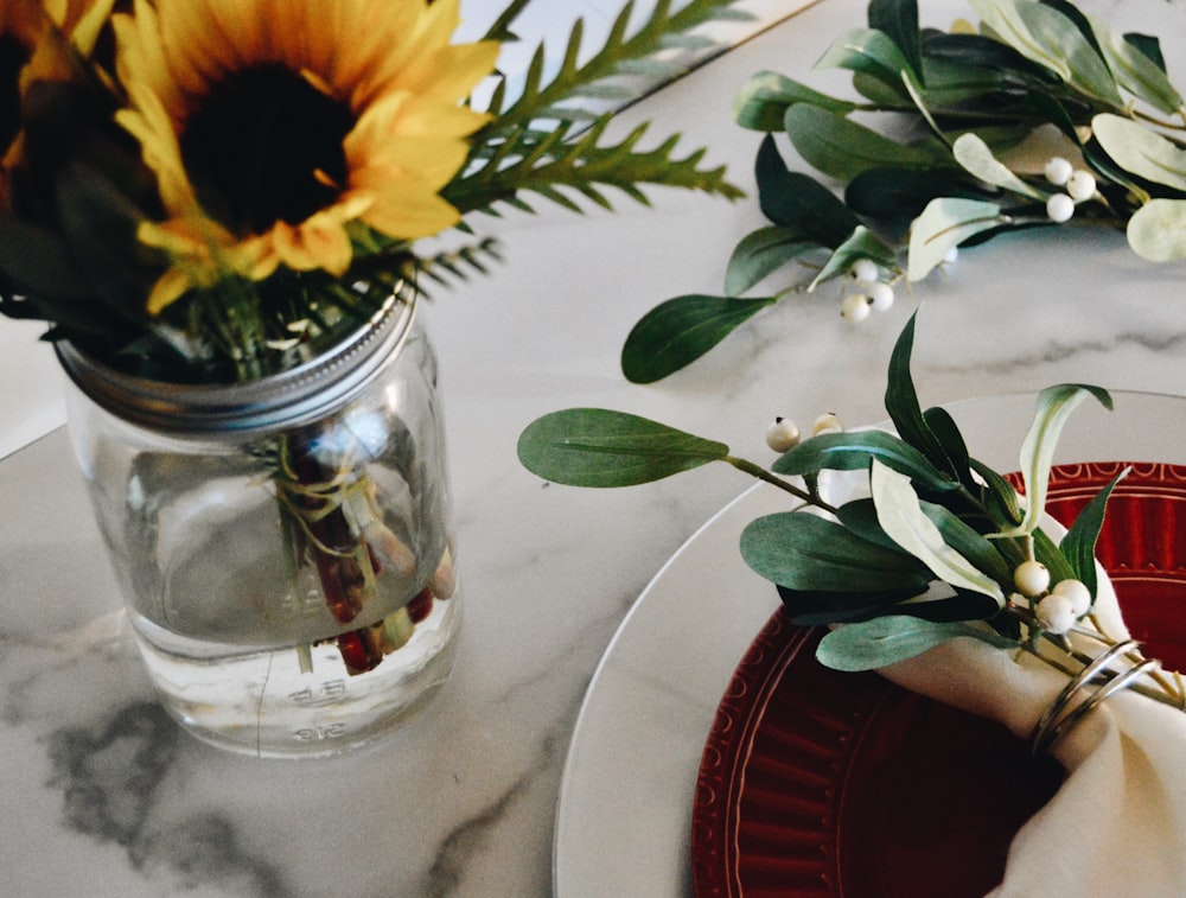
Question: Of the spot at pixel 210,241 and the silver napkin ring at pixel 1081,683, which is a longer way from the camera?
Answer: silver napkin ring at pixel 1081,683

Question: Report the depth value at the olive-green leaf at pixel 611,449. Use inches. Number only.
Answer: 22.5

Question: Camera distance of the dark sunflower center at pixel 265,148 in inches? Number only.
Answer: 15.8

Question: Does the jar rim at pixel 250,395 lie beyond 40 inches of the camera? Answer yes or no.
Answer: no

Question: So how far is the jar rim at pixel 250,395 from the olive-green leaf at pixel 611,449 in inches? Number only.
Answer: 5.4

